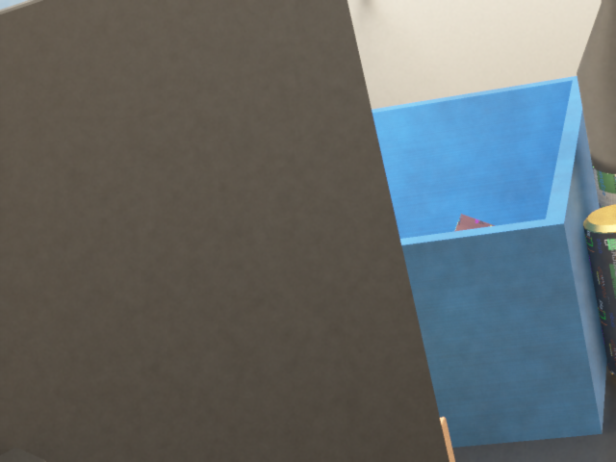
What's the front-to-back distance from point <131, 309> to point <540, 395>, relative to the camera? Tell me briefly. Just about 43.2cm.
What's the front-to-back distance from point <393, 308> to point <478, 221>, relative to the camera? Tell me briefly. Just about 55.5cm.
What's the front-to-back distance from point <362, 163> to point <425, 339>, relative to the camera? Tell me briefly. Just about 35.8cm.
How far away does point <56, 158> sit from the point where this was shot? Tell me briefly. 59.1cm, roughly.
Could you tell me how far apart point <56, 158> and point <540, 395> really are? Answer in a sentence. They're about 56.3cm apart.
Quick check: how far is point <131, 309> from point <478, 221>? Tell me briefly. Close to 69.9cm.
